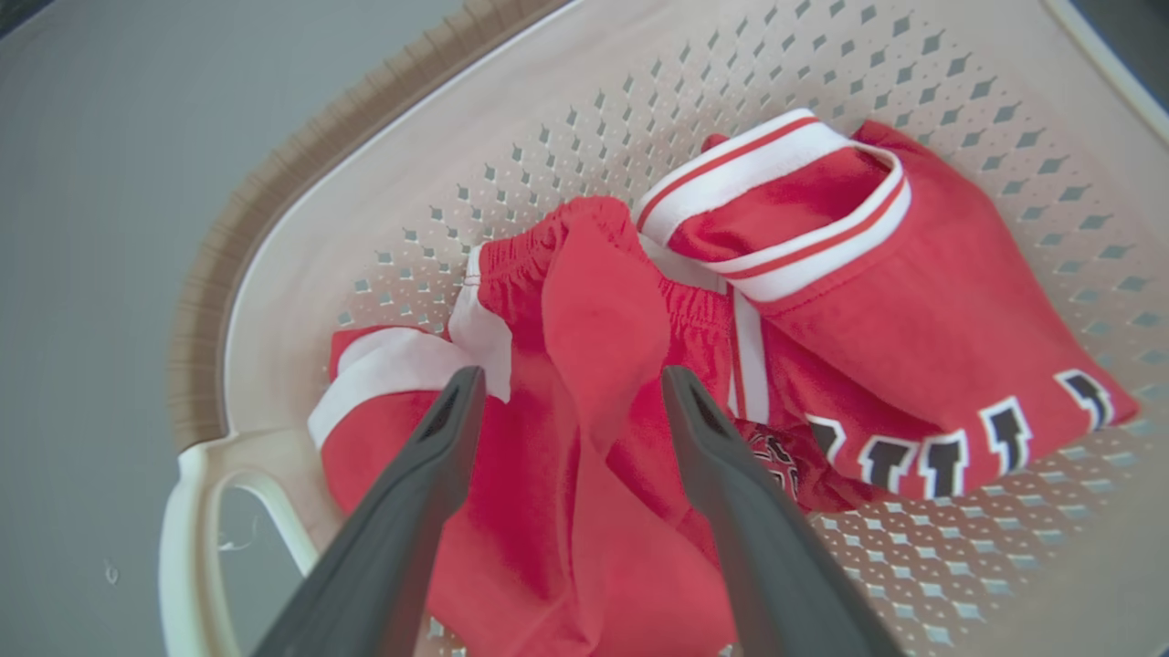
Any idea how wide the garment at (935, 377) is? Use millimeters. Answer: 119 millimeters
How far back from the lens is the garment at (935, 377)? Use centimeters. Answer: 12.0 centimeters
